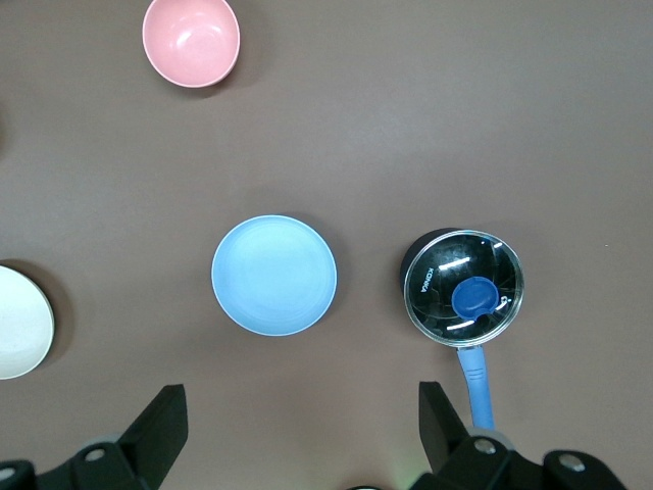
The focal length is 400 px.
Does the light blue plate at column 272, row 271 surpass 0.1 m in width? Yes or no?
Answer:
yes
Estimate how far from the lens the light blue plate at column 272, row 271 is. Measure in m.
Answer:
roughly 0.648 m
From this vantage point, how far off is the pink plate at column 191, row 36, in m?
Answer:
roughly 0.574 m
